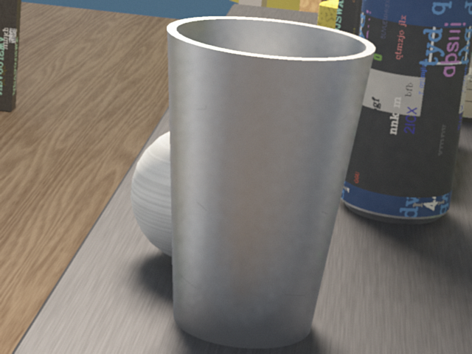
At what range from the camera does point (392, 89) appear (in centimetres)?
64.9

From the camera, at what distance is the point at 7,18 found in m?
3.75

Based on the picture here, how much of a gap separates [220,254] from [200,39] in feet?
0.27

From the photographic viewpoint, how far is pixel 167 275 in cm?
57.3

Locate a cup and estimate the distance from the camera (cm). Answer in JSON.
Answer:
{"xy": [257, 170], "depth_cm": 48.4}

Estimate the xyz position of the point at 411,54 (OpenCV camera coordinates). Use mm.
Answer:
(79, -55, 643)

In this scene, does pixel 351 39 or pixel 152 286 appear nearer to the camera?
pixel 351 39

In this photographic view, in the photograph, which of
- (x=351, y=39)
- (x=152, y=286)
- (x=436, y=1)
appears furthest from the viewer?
(x=436, y=1)

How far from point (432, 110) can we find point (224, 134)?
0.19m

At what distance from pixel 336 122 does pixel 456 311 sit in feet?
0.39

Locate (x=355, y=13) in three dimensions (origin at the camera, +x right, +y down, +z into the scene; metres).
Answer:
(0.079, -0.109, 0.951)

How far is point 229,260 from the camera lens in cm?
49.8

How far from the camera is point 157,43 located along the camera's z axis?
4.91 metres

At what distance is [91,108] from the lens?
395.1 cm

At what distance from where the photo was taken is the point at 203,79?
48.1cm

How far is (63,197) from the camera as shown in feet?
10.33

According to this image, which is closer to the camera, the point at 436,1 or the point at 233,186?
the point at 233,186

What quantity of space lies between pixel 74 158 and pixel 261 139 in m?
3.00
